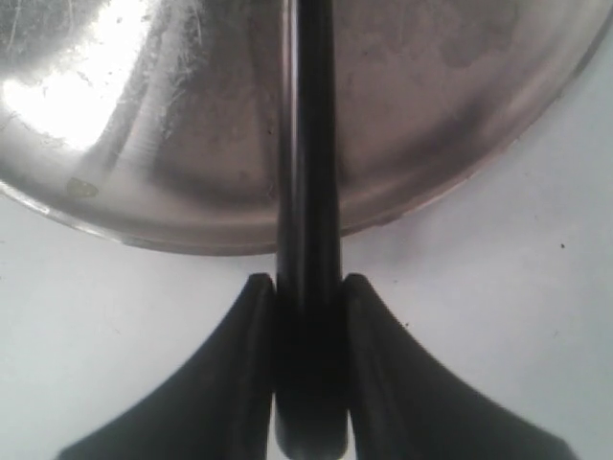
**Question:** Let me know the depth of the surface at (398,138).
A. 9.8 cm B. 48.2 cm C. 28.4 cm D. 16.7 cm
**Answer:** D.

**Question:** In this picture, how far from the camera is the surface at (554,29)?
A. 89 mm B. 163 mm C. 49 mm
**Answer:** B.

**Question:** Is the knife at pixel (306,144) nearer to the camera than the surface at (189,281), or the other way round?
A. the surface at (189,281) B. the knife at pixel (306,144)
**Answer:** B.

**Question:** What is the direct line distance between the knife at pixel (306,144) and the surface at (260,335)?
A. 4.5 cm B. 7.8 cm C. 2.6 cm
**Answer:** A.

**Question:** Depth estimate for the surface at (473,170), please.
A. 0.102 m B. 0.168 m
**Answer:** B.

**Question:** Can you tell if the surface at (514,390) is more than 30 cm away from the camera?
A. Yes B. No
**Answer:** B.

